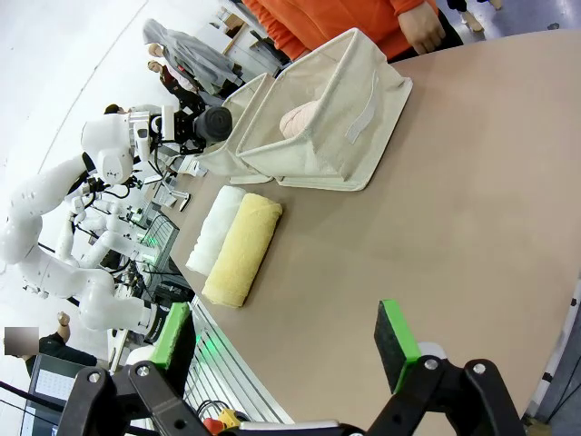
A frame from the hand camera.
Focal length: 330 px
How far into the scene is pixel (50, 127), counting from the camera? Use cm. 395.9 cm
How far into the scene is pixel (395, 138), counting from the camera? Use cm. 46.0 cm
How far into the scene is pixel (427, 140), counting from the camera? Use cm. 40.9 cm
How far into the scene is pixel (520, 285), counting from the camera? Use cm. 24.1 cm
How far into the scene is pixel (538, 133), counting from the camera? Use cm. 27.5 cm
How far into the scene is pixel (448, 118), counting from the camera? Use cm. 39.0 cm
